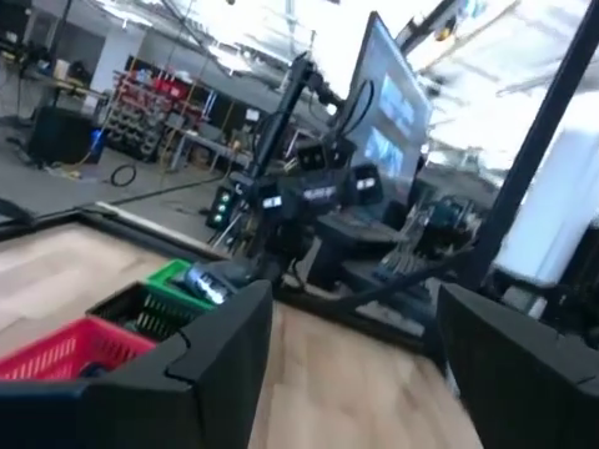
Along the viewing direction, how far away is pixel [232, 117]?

4.18 m

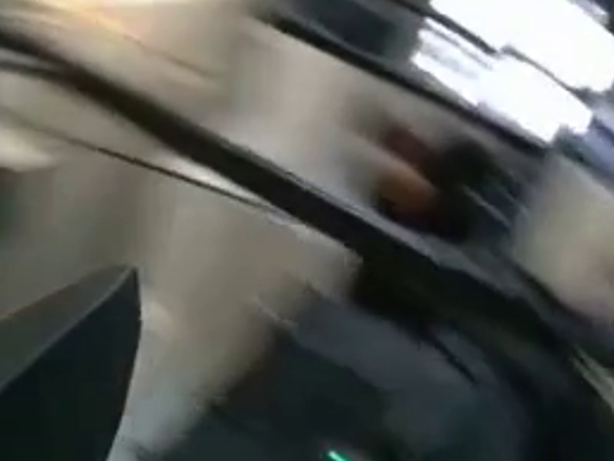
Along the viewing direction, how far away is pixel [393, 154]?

2.02 m

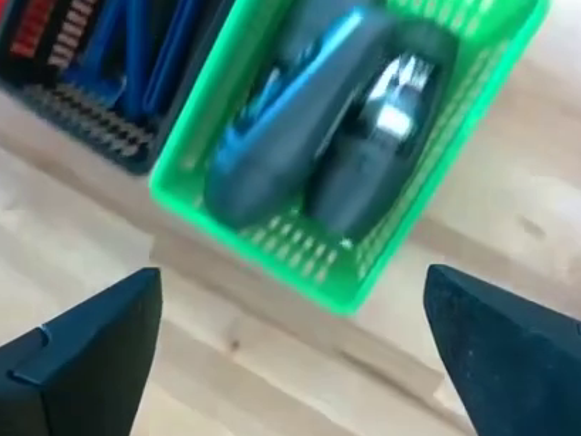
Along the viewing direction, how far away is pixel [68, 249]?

0.30 m

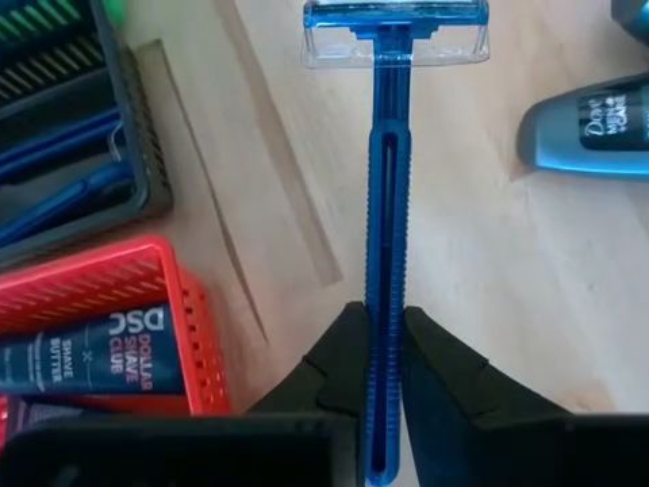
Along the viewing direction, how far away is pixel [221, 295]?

0.21 m

